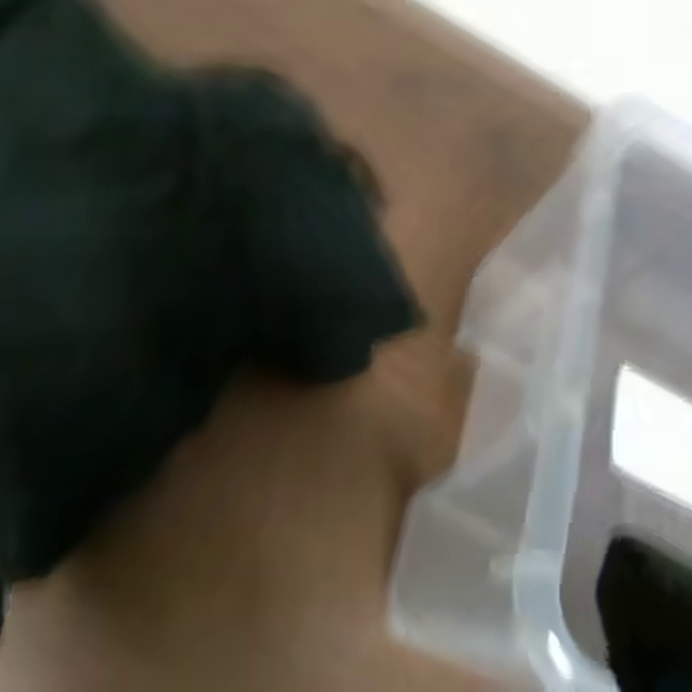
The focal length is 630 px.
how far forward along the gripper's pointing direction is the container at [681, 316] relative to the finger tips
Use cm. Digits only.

28.7

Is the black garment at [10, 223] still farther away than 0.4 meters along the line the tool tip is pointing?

nope

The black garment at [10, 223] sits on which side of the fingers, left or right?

left

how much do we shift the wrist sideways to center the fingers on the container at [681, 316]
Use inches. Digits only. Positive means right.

9.8

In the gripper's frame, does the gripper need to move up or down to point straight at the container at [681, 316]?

down

